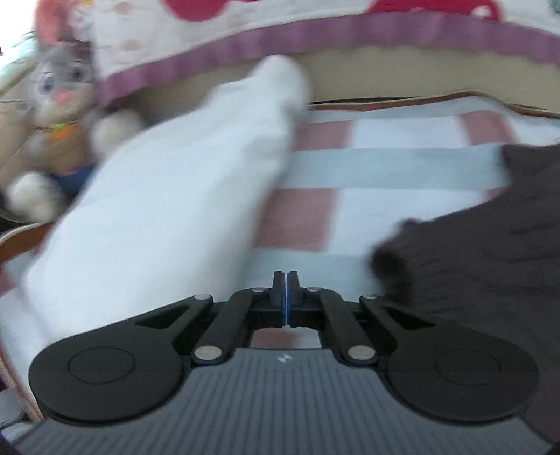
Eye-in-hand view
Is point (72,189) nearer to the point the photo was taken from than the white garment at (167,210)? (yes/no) No
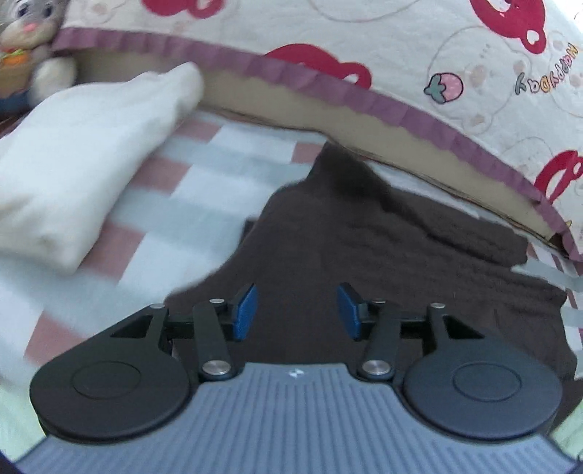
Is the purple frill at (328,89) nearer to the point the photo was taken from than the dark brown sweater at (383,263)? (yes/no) No
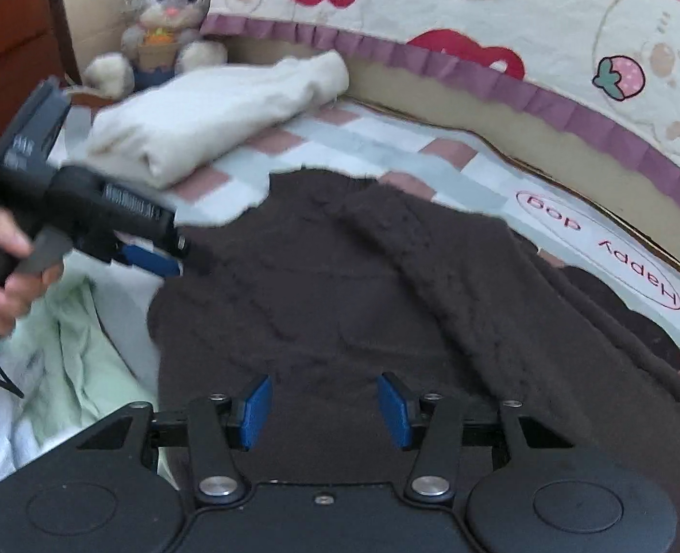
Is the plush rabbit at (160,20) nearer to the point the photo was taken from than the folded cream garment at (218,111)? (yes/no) No
